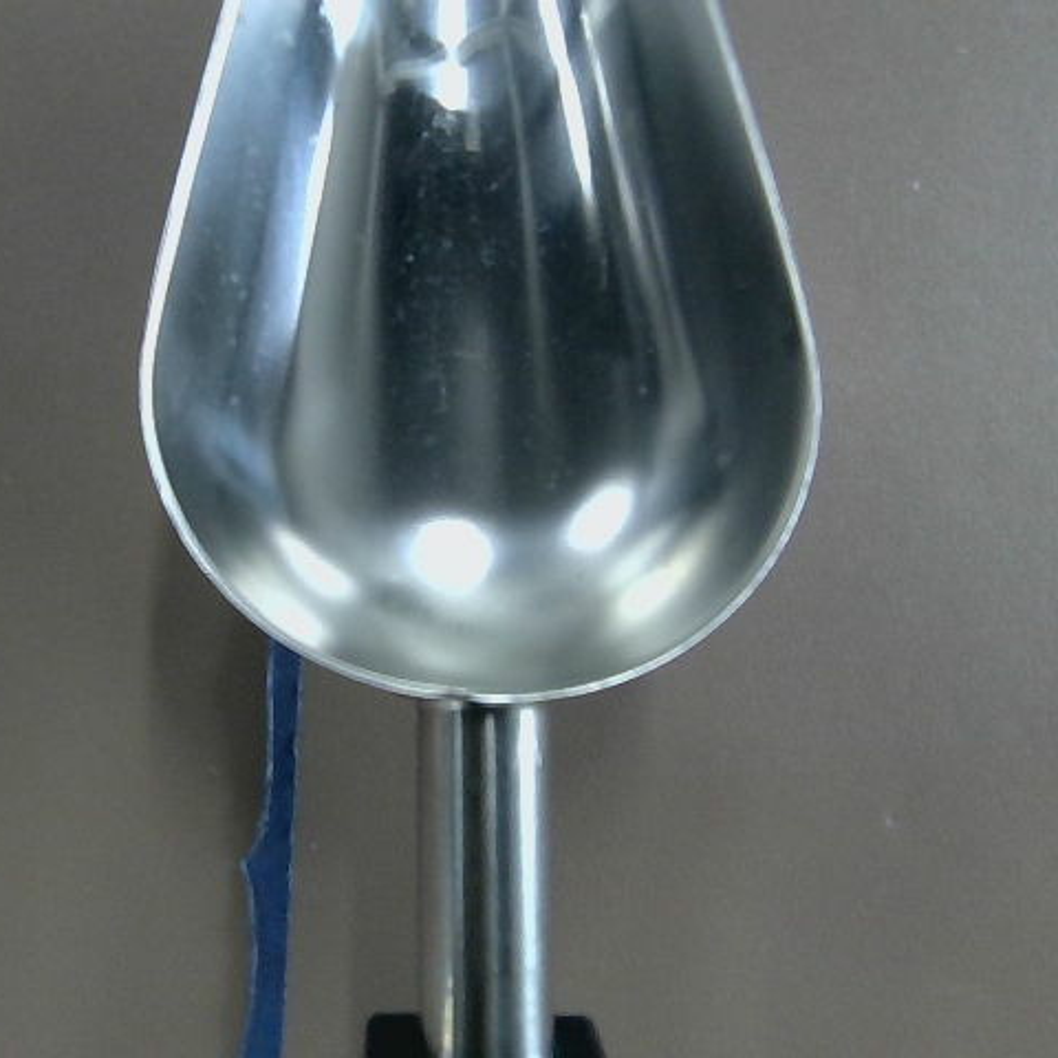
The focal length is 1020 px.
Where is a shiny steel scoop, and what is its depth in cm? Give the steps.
Location: (483, 373)
Opposite edges: (144, 352), (812, 352)
Size in the image = 812 - 144 = 668 px
Physical size ≈ 10.2 cm
Distance from the camera = focal length * physical size / size in the image = 1020 * 10.2 / 668 = 15.6 cm
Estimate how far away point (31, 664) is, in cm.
20.3
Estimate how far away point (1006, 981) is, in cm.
20.1
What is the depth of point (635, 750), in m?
0.203
